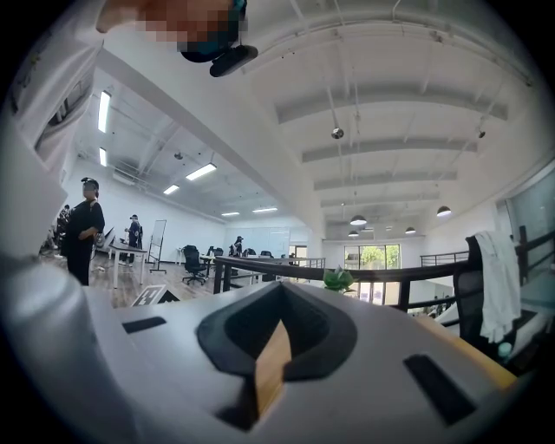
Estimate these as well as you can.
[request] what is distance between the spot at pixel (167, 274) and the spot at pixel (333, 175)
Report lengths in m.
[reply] approx. 6.35 meters
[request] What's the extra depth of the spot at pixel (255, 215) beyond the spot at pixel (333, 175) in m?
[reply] approx. 2.19 meters
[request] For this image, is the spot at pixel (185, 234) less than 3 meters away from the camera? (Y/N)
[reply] N
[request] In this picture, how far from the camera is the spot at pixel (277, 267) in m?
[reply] approx. 0.91 meters
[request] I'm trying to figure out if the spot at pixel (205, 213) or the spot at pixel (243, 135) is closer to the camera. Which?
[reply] the spot at pixel (243, 135)
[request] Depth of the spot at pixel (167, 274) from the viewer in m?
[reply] approx. 3.30 meters
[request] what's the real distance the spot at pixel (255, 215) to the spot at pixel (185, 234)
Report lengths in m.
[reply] approx. 3.58 meters
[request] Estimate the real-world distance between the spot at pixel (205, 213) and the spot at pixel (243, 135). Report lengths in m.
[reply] approx. 5.68 meters
